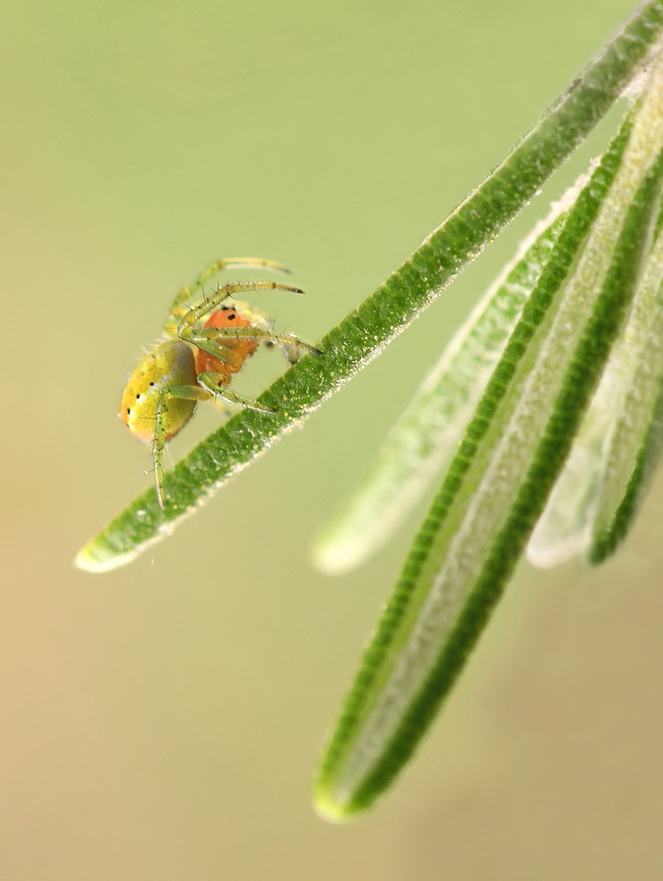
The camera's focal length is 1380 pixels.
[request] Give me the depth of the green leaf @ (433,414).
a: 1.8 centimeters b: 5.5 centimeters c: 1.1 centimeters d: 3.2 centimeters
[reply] d
